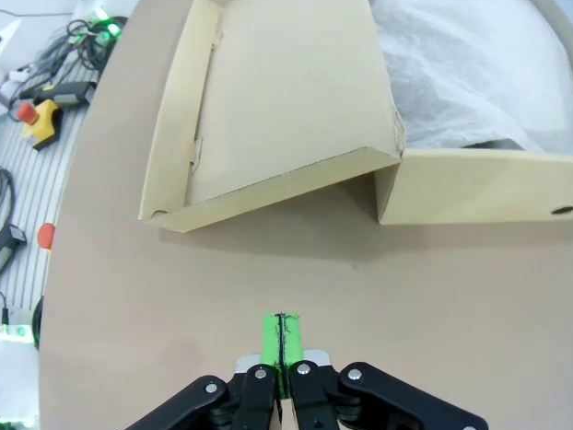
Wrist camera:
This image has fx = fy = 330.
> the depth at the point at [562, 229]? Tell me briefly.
The point at [562, 229] sits 24.9 cm from the camera.
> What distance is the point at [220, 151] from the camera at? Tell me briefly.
The distance between the lens and the point at [220, 151] is 31.2 cm.
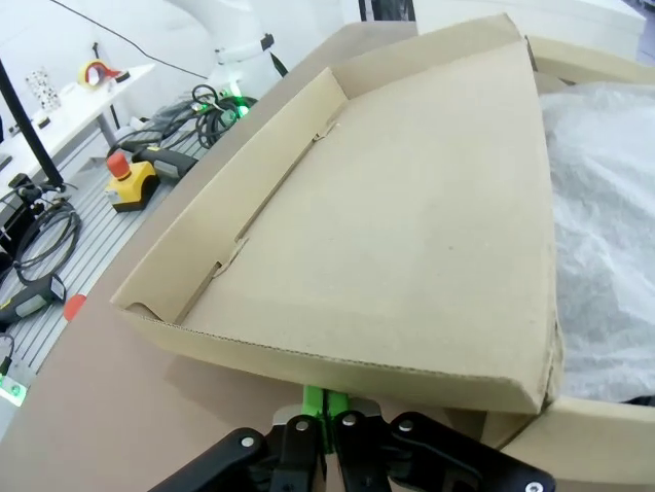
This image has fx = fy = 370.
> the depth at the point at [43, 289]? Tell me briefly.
The point at [43, 289] sits 49.0 cm from the camera.
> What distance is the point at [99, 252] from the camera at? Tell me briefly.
The distance between the lens and the point at [99, 252] is 57.8 cm.
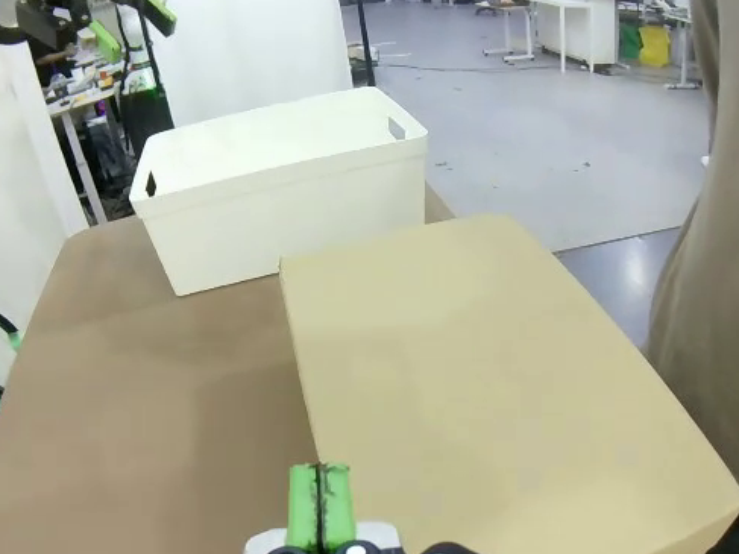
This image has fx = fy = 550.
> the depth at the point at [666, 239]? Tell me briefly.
The point at [666, 239] sits 238.2 cm from the camera.
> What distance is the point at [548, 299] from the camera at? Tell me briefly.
The distance between the lens and the point at [548, 299] is 39.1 cm.
